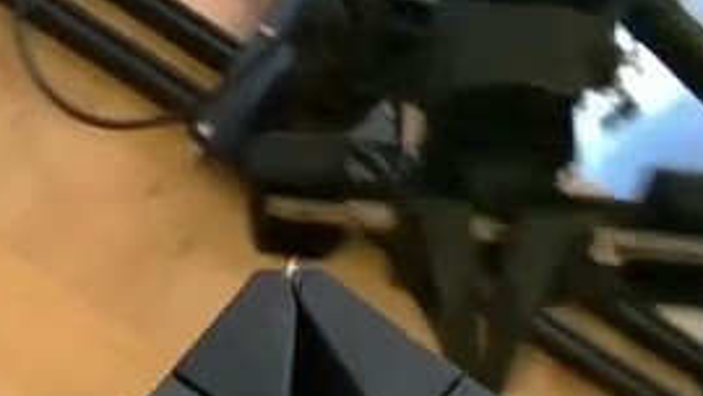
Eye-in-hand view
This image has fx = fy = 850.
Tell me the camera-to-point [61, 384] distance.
27.4 centimeters
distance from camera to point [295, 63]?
48.0 centimeters
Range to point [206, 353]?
7.9 centimeters
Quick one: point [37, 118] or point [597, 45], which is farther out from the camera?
Point [37, 118]
